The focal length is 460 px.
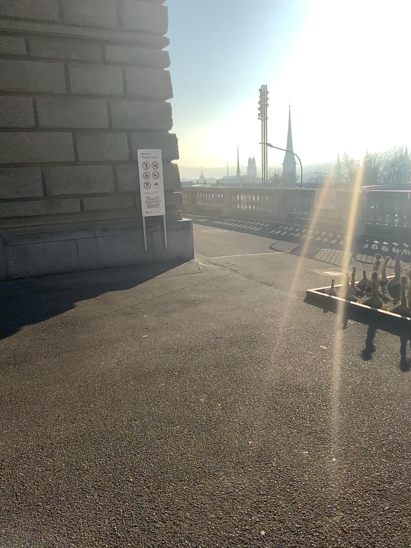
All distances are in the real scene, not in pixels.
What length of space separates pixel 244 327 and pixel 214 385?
1277 millimetres

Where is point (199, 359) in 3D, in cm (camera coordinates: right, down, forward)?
(-5, 77, 382)

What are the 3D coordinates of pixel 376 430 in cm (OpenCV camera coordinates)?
(102, 96, 269)

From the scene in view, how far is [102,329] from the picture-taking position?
4566 mm

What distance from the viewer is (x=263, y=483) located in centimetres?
225

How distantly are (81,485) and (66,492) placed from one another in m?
0.08

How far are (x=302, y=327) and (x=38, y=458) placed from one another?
2765 mm

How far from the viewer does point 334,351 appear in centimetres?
321

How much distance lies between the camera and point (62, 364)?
12.4ft

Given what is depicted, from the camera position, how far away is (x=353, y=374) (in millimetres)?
3455

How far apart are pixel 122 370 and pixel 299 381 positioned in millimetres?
1387

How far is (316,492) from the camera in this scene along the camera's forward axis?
7.15 feet

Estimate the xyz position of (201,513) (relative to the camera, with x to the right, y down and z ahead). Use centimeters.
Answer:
(-2, 111, 206)

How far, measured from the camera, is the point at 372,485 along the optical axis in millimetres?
2217

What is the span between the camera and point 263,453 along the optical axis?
2492 millimetres

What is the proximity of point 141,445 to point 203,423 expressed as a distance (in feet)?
1.38

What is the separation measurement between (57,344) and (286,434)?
2.41 meters

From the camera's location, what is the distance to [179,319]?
15.8 ft
